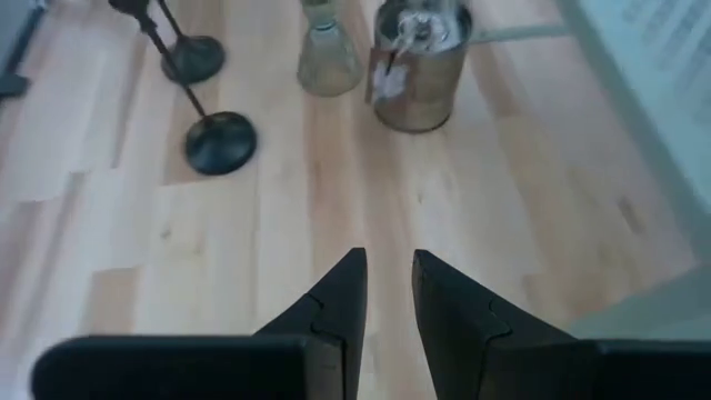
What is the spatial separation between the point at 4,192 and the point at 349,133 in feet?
1.048

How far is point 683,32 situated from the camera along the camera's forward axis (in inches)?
6.52

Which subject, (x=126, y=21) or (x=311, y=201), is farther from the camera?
(x=126, y=21)

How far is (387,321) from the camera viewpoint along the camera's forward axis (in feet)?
0.845

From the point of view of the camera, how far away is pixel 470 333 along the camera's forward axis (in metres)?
0.063

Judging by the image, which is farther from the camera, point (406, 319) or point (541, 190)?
point (541, 190)

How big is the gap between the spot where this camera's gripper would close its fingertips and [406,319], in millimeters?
164

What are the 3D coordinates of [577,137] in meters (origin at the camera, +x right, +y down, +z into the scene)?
(0.199, -0.059, 0.324)

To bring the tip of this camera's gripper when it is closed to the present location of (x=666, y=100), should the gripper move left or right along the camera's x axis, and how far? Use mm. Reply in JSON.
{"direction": "right", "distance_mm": 116}

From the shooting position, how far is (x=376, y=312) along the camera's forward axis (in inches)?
10.27

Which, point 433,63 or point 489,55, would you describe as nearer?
point 433,63

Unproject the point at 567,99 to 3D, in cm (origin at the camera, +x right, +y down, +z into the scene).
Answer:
(20.2, -9.9, 34.6)

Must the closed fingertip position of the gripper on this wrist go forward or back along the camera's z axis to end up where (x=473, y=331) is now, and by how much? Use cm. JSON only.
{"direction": "back", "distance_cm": 4.8}

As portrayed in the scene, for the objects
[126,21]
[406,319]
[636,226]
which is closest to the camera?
[406,319]

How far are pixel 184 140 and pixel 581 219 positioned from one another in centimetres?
34.9

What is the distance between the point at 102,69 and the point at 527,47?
18.36 inches

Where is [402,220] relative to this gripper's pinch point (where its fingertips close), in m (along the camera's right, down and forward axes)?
(0.026, -0.003, 0.185)

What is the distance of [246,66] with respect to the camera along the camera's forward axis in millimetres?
390

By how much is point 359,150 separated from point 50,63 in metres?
0.377

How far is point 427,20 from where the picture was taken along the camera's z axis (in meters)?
0.278

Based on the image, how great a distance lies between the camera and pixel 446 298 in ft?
0.243

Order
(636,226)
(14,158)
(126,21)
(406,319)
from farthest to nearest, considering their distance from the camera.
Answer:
(126,21)
(14,158)
(636,226)
(406,319)

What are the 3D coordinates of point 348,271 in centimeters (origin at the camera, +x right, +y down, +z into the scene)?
(-0.2, 1.7, 8.6)

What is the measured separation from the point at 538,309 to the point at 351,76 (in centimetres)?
26.5

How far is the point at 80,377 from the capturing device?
0.035 meters

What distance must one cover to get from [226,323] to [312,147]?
166 mm

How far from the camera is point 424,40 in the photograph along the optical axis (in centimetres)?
27.0
